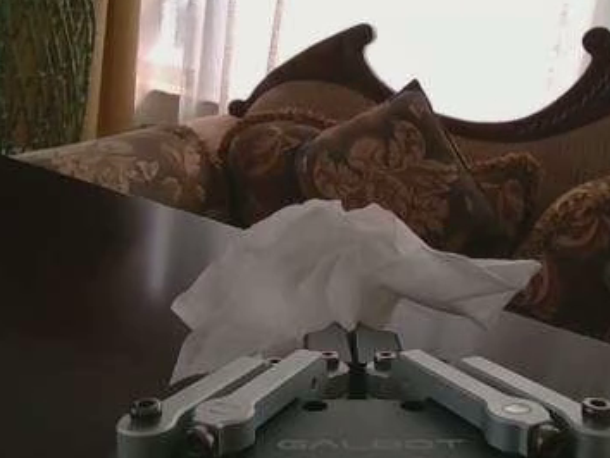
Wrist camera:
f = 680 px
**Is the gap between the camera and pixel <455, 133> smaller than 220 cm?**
Yep.

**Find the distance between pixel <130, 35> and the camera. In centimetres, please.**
251.8 cm.

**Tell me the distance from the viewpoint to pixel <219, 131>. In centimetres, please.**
163.3 cm.

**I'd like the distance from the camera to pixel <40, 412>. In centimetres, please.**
27.0 cm.

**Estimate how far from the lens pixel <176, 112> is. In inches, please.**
103.0 in.

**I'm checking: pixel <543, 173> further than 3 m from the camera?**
Nope.

